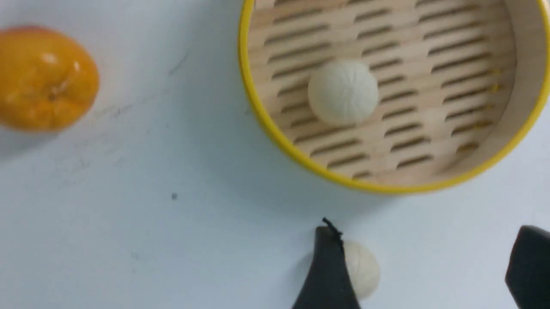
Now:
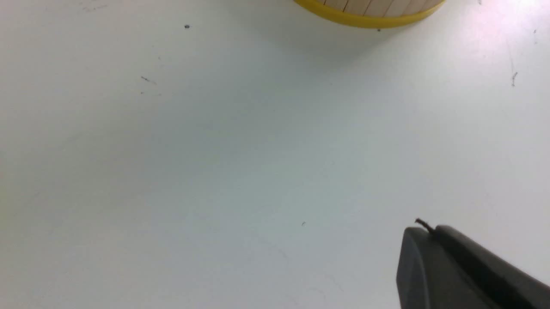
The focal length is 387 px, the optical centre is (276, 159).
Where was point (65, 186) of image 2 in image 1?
out of view
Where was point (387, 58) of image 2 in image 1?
[386, 225]
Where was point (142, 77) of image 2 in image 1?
[129, 263]
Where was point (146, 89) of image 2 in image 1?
[135, 276]
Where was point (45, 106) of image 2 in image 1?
[42, 299]
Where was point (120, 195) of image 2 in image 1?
out of view
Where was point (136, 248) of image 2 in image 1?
out of view
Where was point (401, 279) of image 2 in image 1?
on the gripper
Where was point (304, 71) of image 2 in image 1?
[295, 246]
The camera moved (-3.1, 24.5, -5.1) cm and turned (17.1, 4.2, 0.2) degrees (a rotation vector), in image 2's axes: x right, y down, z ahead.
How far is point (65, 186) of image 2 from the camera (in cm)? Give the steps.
Match in image 1: out of view, so can't triangulate
Depth by eye ≈ 29.4 cm
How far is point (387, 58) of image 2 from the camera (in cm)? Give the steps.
Match in image 1: (386, 225)
Lens distortion: small
With the camera's turn undone = (386, 225) rotated by (-17.1, -4.2, -0.2) degrees = (366, 351)
Parallax in y = 351 − 58 = 293 px
Pixels from centre = 351 − 159 = 192 px
Depth = (focal length × move down − pixels from centre × move ahead) / parallax = (387 × 24.5 − 192 × (-5.1)) / 293 = (9481.5 − (-979.2)) / 293 = 10460.7 / 293 = 35.7 cm
